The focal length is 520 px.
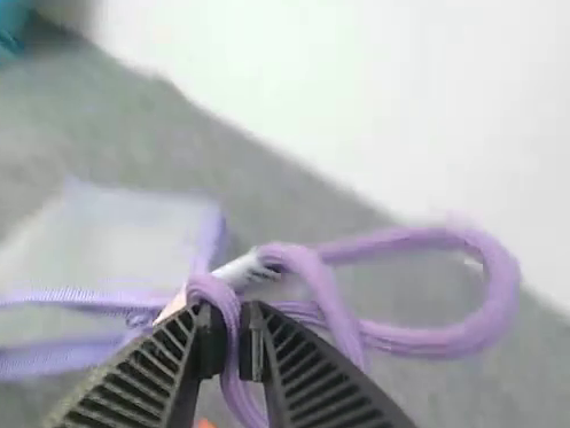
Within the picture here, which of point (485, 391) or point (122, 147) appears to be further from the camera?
point (122, 147)

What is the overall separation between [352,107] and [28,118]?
30.6cm

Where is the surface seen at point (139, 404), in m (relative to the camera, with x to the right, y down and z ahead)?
(-0.025, 0.032, 0.088)

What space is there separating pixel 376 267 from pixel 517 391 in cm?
14.9

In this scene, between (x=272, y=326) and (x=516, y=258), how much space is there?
458mm

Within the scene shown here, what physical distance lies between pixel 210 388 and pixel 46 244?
0.162m

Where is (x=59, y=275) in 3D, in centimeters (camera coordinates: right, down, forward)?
(-16.0, 4.4, 36.5)

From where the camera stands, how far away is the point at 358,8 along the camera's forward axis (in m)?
0.466

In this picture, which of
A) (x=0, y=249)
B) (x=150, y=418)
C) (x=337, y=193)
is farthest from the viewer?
(x=337, y=193)

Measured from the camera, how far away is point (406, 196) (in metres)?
0.531

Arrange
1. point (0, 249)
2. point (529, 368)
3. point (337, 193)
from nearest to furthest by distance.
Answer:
1. point (0, 249)
2. point (529, 368)
3. point (337, 193)

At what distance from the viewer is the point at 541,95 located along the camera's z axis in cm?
43.6

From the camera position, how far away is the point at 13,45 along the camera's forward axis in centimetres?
53.3

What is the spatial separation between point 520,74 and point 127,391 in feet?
1.429

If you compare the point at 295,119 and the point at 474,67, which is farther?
the point at 295,119

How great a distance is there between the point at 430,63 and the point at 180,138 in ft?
0.820

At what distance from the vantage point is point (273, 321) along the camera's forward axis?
0.392ft

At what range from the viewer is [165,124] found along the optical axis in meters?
0.532

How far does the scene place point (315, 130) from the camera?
1.767 feet

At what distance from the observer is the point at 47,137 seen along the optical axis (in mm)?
462

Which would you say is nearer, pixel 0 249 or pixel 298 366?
pixel 298 366

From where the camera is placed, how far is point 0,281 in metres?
0.347

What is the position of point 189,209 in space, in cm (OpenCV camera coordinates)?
(-8.4, -0.4, 45.3)
